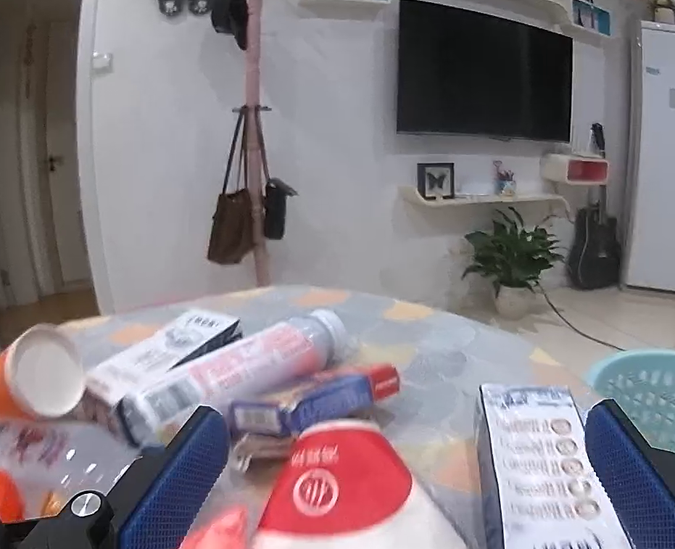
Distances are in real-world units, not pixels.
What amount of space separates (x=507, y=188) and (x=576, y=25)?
106.7cm

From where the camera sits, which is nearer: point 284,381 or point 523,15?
point 284,381

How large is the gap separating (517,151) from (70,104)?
3.007 metres

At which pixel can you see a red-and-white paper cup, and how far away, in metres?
(347, 505), 0.174 metres

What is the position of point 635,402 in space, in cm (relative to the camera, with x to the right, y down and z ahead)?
(38.2, 16.8, 46.9)

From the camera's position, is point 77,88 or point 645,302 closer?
point 77,88

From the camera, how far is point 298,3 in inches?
63.22

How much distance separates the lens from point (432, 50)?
1770 mm

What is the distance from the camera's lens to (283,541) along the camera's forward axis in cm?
16.6

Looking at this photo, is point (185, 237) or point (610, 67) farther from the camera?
point (610, 67)

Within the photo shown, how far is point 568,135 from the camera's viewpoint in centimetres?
212.4

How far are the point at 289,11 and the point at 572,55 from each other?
152.6cm

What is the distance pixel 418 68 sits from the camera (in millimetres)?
1778

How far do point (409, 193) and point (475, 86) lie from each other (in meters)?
0.608

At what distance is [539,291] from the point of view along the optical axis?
91.16 inches

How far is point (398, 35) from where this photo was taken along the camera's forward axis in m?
1.710

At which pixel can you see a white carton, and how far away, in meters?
[543,491], 0.160 meters

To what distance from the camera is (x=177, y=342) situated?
1.054 ft

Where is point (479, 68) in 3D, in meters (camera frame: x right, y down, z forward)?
(0.633, -0.973, 1.859)
